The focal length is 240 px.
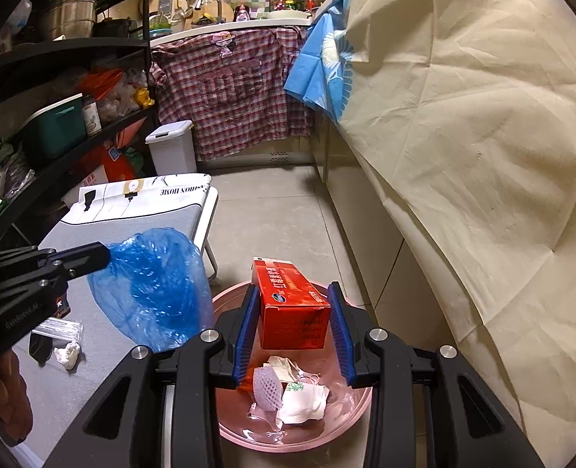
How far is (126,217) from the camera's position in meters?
0.43

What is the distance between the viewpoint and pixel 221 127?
1102 millimetres

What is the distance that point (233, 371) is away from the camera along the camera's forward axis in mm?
63

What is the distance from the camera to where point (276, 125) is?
3.654 ft

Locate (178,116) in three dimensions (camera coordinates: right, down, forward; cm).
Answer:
(-56.9, -60.9, 103.6)

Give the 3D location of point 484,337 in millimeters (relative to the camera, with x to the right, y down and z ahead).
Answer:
(131, 70, 107)

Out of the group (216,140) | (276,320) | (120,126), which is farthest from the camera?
(216,140)

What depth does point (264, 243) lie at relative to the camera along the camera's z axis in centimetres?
84.4

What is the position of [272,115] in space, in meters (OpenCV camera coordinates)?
(-0.081, -0.590, 1.089)

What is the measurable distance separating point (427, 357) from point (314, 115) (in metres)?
1.16

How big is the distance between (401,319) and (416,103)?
1.103 feet

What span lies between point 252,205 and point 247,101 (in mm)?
531

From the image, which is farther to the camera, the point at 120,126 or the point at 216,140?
the point at 216,140

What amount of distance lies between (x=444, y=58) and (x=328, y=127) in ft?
2.32

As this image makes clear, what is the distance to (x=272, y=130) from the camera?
1.14 meters

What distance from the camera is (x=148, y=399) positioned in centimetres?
4.8

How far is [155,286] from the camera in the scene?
6.55 inches

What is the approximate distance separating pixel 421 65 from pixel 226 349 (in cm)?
30.6

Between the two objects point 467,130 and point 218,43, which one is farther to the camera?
point 218,43

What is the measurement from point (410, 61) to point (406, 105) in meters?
0.06

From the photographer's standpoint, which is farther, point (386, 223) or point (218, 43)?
point (218, 43)

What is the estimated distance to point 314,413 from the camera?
0.33 metres

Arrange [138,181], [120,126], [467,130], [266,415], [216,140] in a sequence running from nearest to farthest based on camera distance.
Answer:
[467,130], [266,415], [138,181], [120,126], [216,140]
